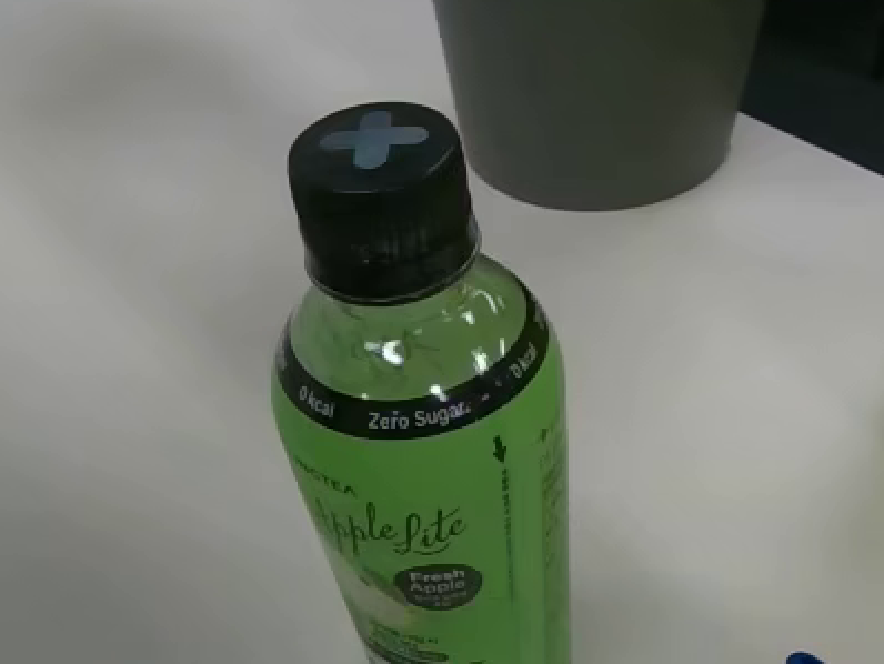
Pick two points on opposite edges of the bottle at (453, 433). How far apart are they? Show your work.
Real span ~ 5.9 cm
Edges: (281, 435), (565, 432)
Span in pixels = sqrt((565 - 281)**2 + (435 - 432)**2) = 284 px
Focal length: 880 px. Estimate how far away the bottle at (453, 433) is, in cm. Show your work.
Depth = focal length * real span / span in pixels = 880 * 5.9 / 284 = 18.3 cm
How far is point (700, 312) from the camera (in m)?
0.41
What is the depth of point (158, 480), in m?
0.38
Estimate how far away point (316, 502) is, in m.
0.18
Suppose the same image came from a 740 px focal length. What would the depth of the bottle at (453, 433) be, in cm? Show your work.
Depth = focal length * real span / span in pixels = 740 * 5.9 / 284 = 15.4 cm
